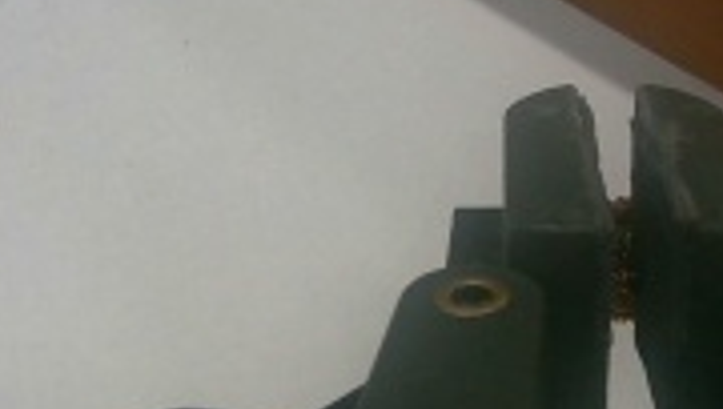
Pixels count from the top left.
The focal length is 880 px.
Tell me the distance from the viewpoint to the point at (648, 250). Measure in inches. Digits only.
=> 3.4
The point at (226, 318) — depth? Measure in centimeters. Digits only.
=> 18.4
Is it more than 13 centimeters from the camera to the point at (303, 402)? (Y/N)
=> Y.
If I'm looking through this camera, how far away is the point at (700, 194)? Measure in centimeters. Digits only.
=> 7.6
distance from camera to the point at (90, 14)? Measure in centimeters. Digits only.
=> 25.1
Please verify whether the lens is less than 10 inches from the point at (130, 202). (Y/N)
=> Y.
